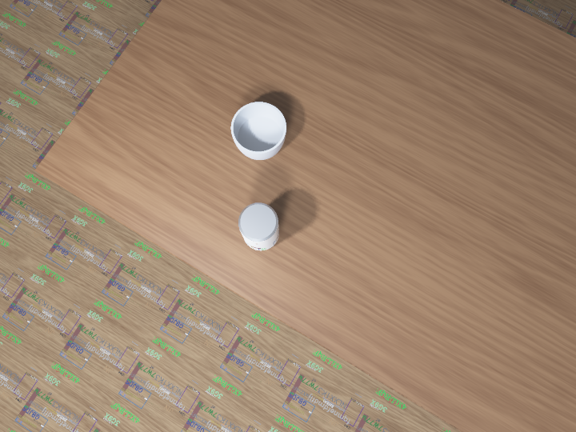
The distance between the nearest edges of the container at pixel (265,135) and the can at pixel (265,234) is 115 mm.
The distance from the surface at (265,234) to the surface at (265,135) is 256 mm.
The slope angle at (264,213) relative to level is 0 degrees.
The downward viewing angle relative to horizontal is 77 degrees.
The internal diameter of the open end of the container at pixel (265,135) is 104 mm.
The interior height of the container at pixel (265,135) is 51 mm.
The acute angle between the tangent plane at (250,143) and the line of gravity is 90 degrees.
